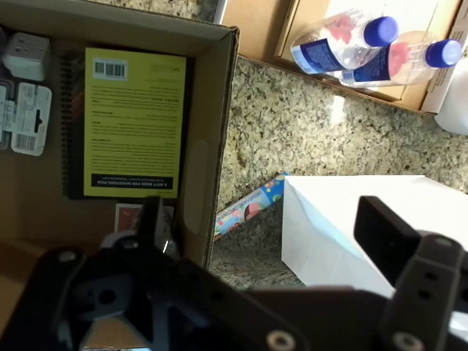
From the image, the width of the yellow book seen at <135, 81> is estimated at 5.4 inches.
The distance between the camera and the bottle seen at <336, 47> comes out to 16.8 inches.
A ruler laid along the yellow book seen at <135, 81> would read about 8.2 inches.
The range from the camera to the blue cap seen at <381, 27> is 14.7 inches.
